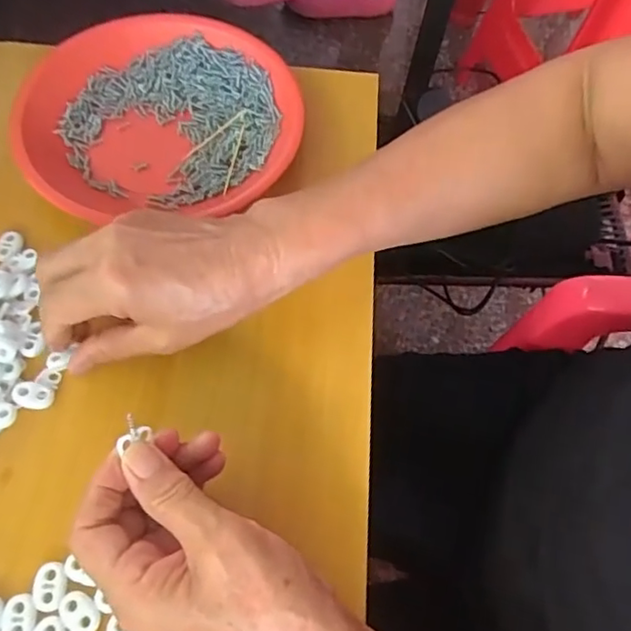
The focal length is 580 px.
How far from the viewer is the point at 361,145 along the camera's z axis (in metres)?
0.447

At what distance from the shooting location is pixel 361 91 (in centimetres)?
46.4

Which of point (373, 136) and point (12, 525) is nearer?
point (12, 525)

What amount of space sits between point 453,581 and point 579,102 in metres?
0.316

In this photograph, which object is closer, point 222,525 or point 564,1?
point 222,525

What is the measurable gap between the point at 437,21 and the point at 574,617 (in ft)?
2.016

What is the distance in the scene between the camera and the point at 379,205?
12.93 inches

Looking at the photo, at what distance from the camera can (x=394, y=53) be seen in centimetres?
126.0

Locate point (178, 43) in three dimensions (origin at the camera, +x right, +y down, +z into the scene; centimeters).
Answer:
(-10.5, -20.9, 44.8)

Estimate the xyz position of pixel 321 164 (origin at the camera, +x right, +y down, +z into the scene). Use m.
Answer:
(0.004, -0.115, 0.446)

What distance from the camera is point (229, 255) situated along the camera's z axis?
30.1 centimetres

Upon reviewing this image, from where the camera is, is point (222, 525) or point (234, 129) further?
point (234, 129)

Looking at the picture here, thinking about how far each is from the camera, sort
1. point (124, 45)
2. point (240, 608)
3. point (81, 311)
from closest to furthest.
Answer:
1. point (240, 608)
2. point (81, 311)
3. point (124, 45)

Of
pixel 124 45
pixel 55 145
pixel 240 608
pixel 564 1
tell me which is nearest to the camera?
pixel 240 608

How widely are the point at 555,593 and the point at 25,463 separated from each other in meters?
0.292

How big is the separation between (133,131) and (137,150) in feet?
0.065

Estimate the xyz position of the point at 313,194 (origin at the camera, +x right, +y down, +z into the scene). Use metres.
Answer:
(-0.002, -0.068, 0.326)

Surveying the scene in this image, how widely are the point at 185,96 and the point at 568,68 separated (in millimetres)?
261

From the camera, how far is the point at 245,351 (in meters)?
0.348

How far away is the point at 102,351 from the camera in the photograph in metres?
0.320

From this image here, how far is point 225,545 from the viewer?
9.30 inches

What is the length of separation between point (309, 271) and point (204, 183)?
131 millimetres

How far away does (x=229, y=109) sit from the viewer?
16.91 inches
